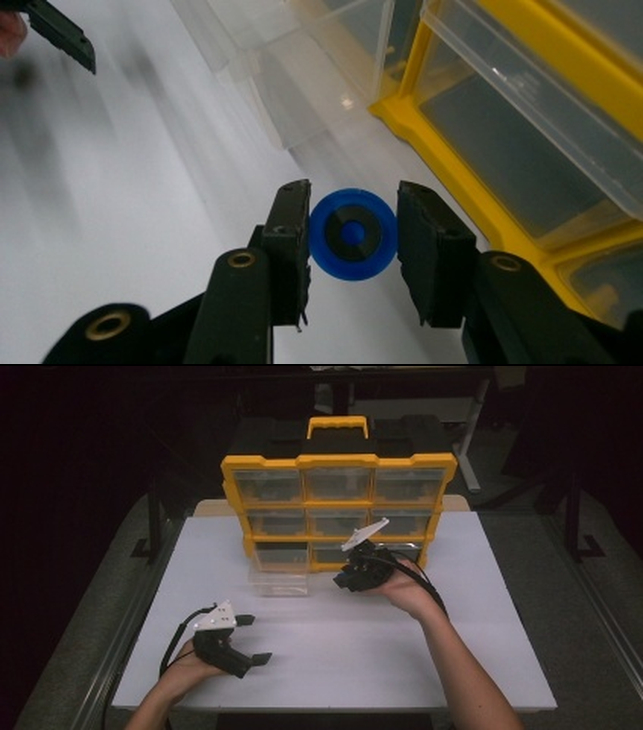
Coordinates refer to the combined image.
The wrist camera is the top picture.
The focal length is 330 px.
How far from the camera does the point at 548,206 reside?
152 millimetres

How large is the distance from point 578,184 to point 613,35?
0.063 m

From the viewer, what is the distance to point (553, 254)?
0.528 ft

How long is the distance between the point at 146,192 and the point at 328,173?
11.9 centimetres

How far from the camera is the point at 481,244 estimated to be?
197mm

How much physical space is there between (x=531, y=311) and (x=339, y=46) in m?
0.125

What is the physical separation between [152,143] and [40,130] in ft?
0.278

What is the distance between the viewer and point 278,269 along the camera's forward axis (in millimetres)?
70

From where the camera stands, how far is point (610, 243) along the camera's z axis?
0.127 meters

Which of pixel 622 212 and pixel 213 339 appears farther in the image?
pixel 622 212

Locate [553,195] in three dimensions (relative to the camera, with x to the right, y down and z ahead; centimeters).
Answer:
(10.4, 0.6, 14.7)

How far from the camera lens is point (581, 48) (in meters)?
0.098

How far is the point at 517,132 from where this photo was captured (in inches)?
5.84

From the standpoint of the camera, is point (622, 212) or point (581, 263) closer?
point (622, 212)

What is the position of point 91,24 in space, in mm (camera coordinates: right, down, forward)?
(-195, -133, 278)

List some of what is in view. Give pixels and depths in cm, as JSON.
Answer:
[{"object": "white table", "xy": [114, 228], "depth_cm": 20.3}, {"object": "organiser", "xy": [447, 160], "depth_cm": 19.4}]

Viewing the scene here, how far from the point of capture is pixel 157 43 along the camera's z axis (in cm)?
26.8

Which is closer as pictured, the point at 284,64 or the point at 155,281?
the point at 284,64
